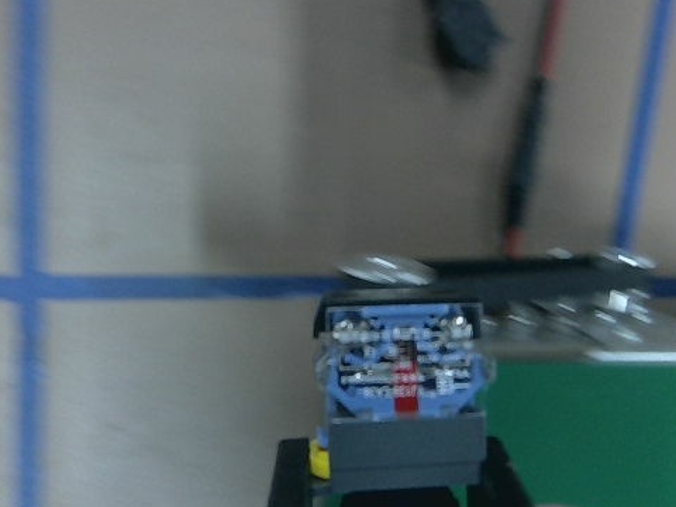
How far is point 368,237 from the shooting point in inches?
10.22

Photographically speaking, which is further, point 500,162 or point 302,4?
point 500,162

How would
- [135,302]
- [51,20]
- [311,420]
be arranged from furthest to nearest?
[311,420] > [135,302] > [51,20]

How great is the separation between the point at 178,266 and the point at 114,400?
59 millimetres

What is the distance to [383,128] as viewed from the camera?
0.252 m

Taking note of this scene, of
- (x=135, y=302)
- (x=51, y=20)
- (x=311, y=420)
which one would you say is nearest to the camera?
(x=51, y=20)

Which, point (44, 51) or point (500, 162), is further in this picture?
point (500, 162)

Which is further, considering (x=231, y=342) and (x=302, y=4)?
(x=231, y=342)

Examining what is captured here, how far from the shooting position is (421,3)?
0.245 m

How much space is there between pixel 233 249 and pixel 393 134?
0.077 meters

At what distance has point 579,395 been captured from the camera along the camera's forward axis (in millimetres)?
229

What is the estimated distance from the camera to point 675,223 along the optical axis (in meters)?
0.288

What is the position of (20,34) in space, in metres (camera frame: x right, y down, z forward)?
(-0.109, -0.075, 0.223)

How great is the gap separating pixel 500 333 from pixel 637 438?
0.061 meters

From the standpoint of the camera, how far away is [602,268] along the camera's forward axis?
27.5 centimetres

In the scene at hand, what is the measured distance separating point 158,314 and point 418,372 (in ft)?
0.483

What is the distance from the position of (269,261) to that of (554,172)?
122mm

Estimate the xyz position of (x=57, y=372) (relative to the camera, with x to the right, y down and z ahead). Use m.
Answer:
(-0.107, 0.045, 0.250)

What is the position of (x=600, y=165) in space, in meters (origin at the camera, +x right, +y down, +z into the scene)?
(0.110, -0.037, 0.274)

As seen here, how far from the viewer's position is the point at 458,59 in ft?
0.825

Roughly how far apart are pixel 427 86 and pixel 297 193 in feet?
0.213

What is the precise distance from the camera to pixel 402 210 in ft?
0.852

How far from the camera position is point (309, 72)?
0.242 m
